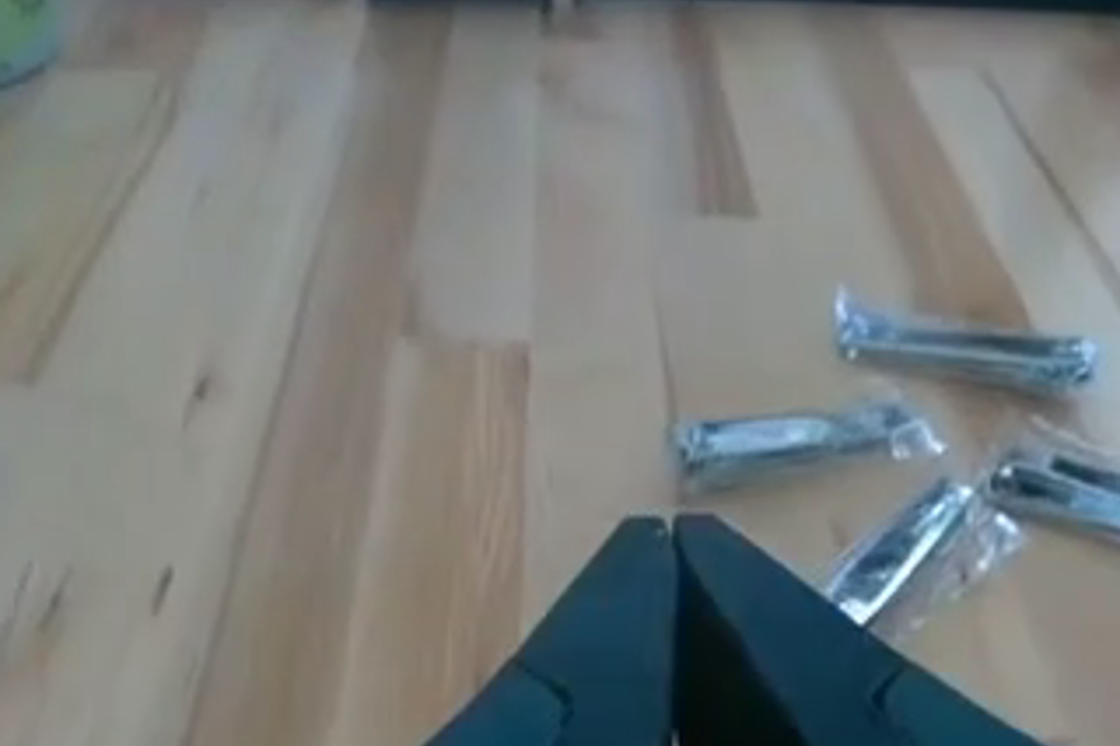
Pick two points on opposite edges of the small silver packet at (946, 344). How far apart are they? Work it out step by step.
Real size ~ 8.5 cm
Endpoints: (834, 321), (1095, 375)
Size in pixels = sqrt((1095 - 834)**2 + (375 - 321)**2) = 267 px
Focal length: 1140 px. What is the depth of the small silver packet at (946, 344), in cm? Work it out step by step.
Distance = focal length * real size / size in pixels = 1140 * 8.5 / 267 = 36.3 cm
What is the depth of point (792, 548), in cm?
31.8
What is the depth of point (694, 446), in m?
0.34
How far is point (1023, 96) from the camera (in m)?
0.54
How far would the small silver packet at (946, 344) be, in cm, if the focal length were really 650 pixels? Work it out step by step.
Distance = focal length * real size / size in pixels = 650 * 8.5 / 267 = 20.7 cm
